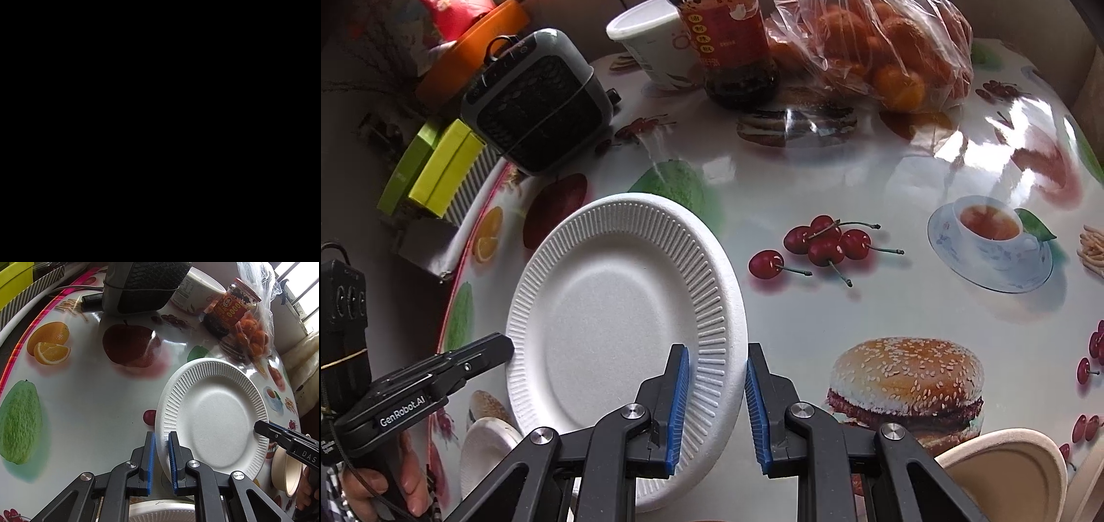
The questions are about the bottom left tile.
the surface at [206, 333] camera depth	0.27 m.
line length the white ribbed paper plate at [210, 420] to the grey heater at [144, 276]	0.19 m.
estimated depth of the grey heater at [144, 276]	0.13 m.
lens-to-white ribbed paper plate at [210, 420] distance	0.15 m.
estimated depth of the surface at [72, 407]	0.13 m.
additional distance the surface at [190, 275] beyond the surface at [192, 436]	0.06 m.
